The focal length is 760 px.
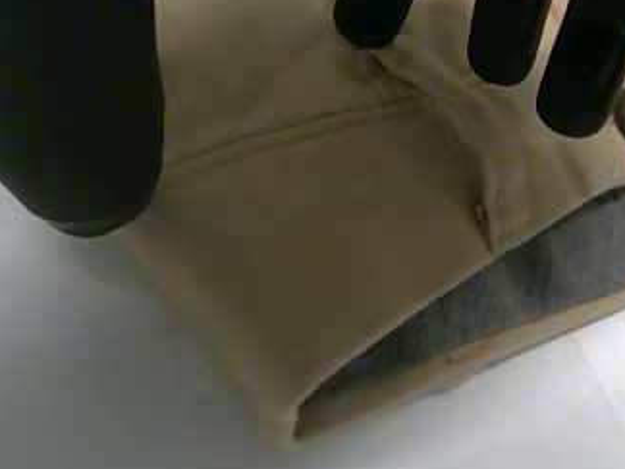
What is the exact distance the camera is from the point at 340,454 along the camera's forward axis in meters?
0.136

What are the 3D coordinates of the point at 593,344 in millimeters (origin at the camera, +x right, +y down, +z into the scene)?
(65, 26, 170)

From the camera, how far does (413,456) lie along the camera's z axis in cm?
13.9

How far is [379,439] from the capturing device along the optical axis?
0.459 ft

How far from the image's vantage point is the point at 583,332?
171 mm

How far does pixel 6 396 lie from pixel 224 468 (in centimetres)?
3.5

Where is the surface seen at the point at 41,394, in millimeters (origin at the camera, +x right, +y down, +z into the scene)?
(-42, 25, 126)

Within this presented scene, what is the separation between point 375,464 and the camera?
0.137 m

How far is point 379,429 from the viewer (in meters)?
0.142

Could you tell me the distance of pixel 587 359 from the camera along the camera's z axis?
167mm

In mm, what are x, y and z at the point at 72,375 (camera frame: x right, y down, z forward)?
(-38, 22, 129)

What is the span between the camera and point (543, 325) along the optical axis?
0.166 meters

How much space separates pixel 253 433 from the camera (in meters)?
0.134
